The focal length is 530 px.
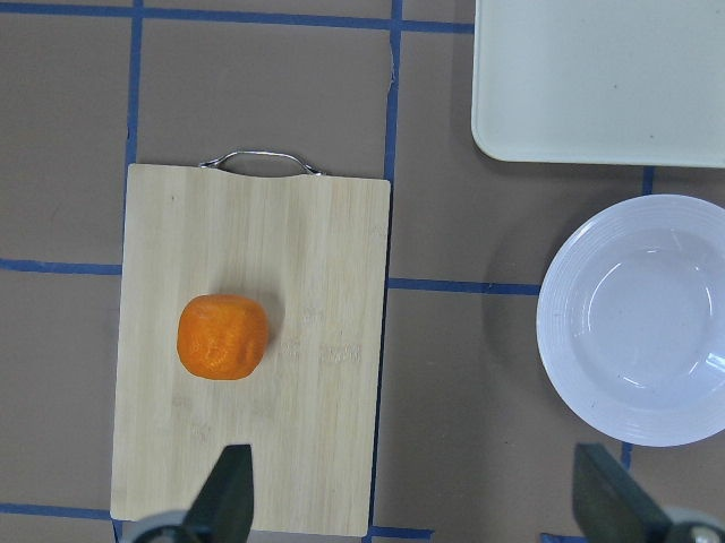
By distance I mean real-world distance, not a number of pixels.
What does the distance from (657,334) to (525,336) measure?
4.78 inches

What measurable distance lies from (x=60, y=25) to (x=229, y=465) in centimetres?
52.0

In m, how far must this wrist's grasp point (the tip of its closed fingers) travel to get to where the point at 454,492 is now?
0.379

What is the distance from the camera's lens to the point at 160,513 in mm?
496

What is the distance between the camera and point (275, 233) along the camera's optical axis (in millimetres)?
488

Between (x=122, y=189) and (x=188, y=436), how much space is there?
0.240m

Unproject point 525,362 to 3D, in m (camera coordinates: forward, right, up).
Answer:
(0.496, 0.150, -0.084)

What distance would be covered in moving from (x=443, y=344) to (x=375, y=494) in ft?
0.518

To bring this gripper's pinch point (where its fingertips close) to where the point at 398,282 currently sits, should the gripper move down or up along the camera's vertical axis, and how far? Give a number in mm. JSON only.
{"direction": "up", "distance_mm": 49}

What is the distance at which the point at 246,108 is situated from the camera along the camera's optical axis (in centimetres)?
49.1

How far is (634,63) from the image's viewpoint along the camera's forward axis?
48.3 cm

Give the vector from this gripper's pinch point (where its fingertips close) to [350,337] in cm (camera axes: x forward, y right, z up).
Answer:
(33.0, -2.6, -0.2)

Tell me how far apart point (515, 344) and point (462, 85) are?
0.812 feet

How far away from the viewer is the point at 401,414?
0.498 m

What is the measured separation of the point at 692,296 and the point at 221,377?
1.406 ft

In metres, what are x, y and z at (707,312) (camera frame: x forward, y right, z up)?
(0.485, 0.316, -0.036)

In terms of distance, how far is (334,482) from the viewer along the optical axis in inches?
19.40

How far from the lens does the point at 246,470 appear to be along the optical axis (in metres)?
0.142

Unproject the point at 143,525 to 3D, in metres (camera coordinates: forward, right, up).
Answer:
(0.489, -0.207, -0.235)

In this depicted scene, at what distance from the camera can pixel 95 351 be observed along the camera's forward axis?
500mm

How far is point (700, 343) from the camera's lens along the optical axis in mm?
487

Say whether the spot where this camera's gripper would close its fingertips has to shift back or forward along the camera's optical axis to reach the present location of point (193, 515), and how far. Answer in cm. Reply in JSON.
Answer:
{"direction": "back", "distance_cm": 4.7}
